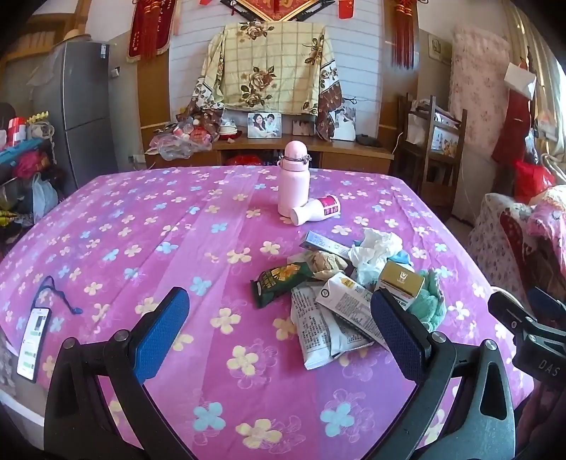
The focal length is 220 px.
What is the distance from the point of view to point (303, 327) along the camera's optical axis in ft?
0.809

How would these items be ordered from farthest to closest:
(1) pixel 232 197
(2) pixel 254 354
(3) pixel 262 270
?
(1) pixel 232 197 → (3) pixel 262 270 → (2) pixel 254 354

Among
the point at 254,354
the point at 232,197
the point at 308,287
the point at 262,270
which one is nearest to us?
the point at 254,354

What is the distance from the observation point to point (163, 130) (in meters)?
1.343

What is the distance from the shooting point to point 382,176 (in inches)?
30.99

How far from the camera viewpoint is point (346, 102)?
1461 mm

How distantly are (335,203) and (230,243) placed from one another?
0.241m

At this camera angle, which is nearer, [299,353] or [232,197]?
[299,353]

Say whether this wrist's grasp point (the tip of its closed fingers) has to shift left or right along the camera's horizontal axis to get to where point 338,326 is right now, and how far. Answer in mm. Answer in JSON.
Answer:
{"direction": "right", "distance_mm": 70}

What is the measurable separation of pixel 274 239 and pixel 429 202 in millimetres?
1427

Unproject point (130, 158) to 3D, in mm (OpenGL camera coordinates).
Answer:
(-1483, 721, -1702)

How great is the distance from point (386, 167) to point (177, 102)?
5.739 feet

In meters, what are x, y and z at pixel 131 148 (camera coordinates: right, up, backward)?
(-1.440, 0.805, -1.642)

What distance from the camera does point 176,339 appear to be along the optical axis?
237mm

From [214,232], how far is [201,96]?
1324 millimetres

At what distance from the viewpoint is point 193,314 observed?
274mm

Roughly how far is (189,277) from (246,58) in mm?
1576

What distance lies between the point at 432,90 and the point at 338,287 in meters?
2.096

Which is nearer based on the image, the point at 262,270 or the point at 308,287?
the point at 308,287

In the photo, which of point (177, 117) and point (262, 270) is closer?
point (262, 270)

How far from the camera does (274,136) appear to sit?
1.517m

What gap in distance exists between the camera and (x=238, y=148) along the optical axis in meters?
1.466

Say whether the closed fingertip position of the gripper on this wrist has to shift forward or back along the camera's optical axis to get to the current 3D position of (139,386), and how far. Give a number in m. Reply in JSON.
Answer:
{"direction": "back", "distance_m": 0.089}

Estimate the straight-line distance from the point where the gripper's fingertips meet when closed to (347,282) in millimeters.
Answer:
153

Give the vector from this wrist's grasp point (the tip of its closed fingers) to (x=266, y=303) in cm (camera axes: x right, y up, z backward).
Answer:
(-1.9, -6.6, -16.4)

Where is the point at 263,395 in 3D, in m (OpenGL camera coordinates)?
(-0.019, -0.178, -0.188)

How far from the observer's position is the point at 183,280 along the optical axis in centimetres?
32.7
